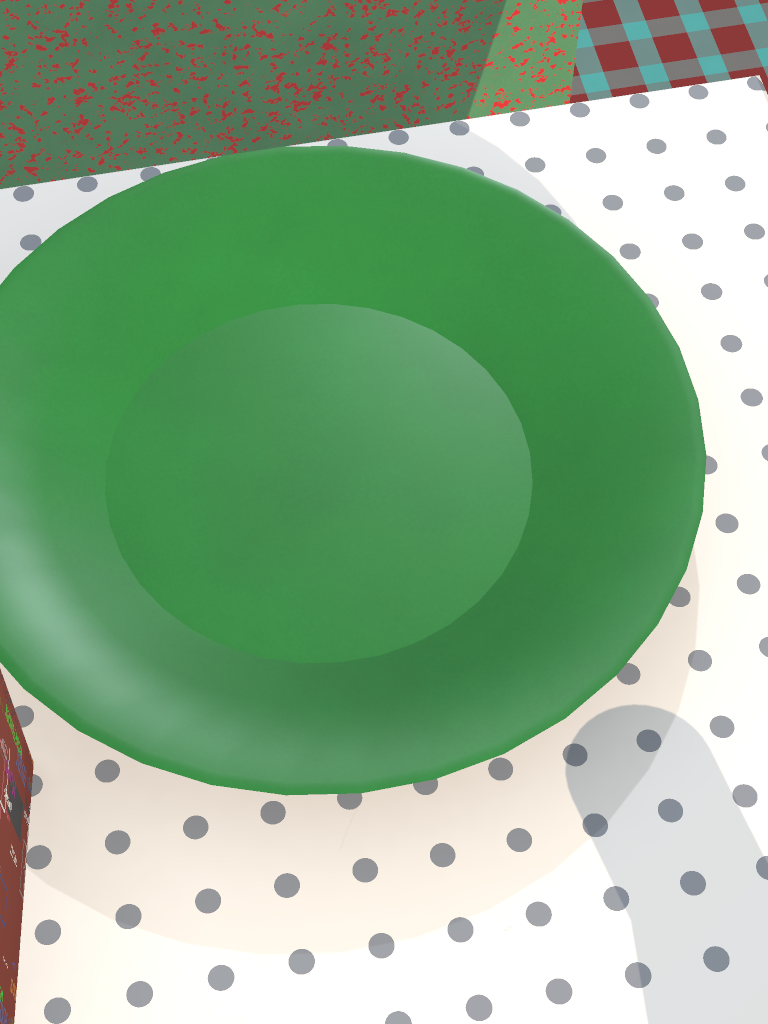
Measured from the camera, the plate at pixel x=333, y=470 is 18.3 inches away.
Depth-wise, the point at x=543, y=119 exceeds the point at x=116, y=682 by 4.3 inches.
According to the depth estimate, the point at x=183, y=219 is 19.3 inches from the camera.
